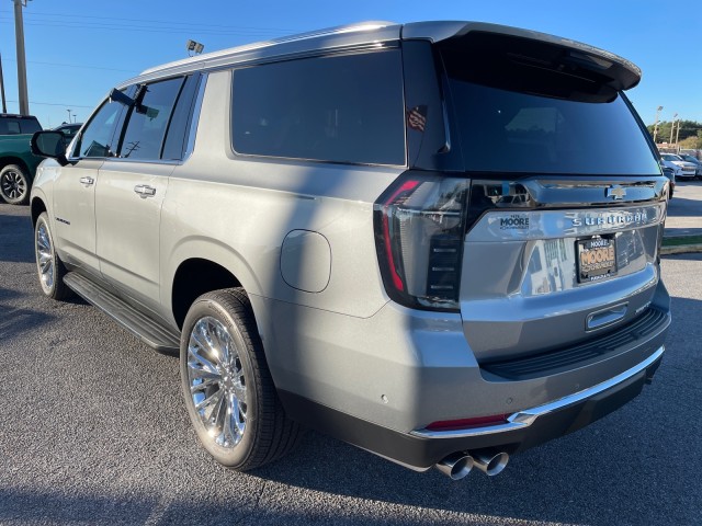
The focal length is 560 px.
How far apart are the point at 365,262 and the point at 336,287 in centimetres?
16

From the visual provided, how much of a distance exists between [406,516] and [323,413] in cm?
67

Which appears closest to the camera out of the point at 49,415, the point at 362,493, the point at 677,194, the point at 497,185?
the point at 497,185

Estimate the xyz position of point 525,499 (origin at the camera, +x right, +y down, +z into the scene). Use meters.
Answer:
(0.81, 1.10, 2.62)

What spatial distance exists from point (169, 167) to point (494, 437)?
2204 millimetres

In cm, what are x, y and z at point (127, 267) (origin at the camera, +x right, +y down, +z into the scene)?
(-141, 3, 356)

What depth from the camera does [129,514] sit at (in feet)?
7.81

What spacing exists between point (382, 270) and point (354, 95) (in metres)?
0.77

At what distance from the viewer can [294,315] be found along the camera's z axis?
7.20ft

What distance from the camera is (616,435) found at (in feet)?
10.6

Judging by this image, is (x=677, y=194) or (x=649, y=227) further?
(x=677, y=194)

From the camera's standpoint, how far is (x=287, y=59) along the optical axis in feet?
8.48

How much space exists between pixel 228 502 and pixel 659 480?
2.10m

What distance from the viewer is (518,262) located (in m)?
2.04

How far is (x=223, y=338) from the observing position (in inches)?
107

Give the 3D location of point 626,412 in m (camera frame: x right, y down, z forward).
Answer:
(1.73, 0.94, 3.53)

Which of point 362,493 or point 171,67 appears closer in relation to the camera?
point 362,493

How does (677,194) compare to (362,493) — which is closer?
(362,493)

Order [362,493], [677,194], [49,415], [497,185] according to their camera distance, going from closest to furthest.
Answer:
[497,185] < [362,493] < [49,415] < [677,194]

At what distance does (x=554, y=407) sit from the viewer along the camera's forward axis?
6.97ft

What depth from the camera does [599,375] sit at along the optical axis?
90.0 inches

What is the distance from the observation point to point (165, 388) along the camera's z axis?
356 cm

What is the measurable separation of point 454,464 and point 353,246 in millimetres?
869
